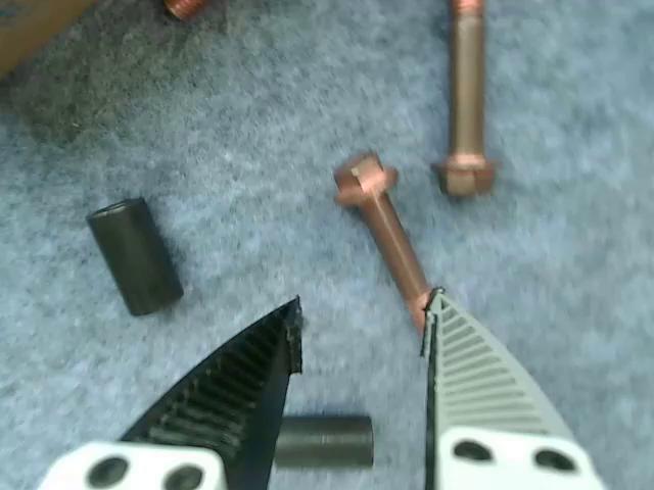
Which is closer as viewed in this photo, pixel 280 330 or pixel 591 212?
pixel 280 330

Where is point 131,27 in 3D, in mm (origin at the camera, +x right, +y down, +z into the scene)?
(-58, -65, 137)

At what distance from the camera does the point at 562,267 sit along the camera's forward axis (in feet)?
0.501

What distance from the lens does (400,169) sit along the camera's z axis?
5.74 inches

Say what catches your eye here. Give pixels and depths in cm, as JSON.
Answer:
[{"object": "loose bolt", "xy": [383, 231], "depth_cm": 14.1}, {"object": "sleeve", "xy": [325, 441], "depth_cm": 16.0}, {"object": "slanted bolt", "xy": [467, 91], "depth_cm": 13.0}]

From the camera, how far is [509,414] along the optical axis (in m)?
0.088

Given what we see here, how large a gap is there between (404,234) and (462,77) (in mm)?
48

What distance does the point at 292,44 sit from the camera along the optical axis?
137 mm

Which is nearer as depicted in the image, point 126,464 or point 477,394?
point 126,464

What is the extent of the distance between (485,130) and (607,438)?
0.408 ft

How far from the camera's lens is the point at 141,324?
6.41 inches

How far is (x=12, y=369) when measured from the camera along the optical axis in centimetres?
17.0

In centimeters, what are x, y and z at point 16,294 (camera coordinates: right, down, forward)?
(-10.8, 1.7, 16.1)

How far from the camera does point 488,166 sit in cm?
13.2

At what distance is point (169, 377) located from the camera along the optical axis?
0.554 ft

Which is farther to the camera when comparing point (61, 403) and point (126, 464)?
point (61, 403)

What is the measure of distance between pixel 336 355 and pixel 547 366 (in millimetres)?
74

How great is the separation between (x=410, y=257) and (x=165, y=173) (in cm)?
8.3
